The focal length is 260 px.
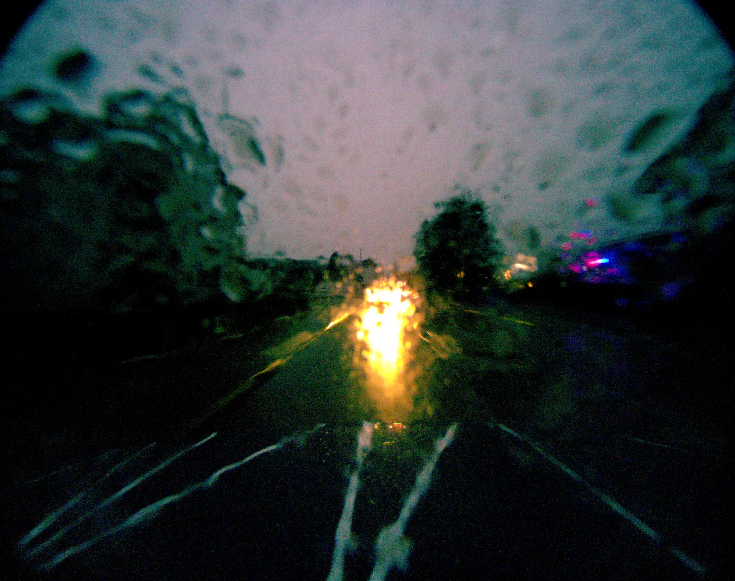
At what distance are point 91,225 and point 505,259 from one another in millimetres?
42537

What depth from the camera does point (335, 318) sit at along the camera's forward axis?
14.9 metres

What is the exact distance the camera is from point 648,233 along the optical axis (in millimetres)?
15243

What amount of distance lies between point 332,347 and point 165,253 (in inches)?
380

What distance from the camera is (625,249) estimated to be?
15300 millimetres

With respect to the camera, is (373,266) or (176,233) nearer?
(176,233)

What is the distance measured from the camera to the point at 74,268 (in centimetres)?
802

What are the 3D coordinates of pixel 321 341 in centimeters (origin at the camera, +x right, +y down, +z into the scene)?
(-159, 162, 869)

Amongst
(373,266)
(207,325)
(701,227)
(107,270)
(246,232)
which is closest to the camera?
(207,325)

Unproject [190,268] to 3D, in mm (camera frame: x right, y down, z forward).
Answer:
(-9167, -1275, 13279)

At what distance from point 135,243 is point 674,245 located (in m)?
24.4

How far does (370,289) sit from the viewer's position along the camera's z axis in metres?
73.5

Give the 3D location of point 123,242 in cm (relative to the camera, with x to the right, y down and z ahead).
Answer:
(-916, -190, 962)

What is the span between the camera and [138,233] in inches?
405

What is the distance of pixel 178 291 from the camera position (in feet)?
40.8

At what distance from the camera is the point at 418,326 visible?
1068 cm

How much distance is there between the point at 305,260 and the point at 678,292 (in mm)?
55770

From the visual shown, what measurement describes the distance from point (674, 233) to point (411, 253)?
1469 inches

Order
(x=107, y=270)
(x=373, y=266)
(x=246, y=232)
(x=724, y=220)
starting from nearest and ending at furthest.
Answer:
(x=246, y=232) < (x=107, y=270) < (x=724, y=220) < (x=373, y=266)

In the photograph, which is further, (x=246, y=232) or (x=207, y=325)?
(x=246, y=232)

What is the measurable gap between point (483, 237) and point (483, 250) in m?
3.84

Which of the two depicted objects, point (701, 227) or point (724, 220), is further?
point (701, 227)

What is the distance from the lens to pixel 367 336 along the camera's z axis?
368 inches
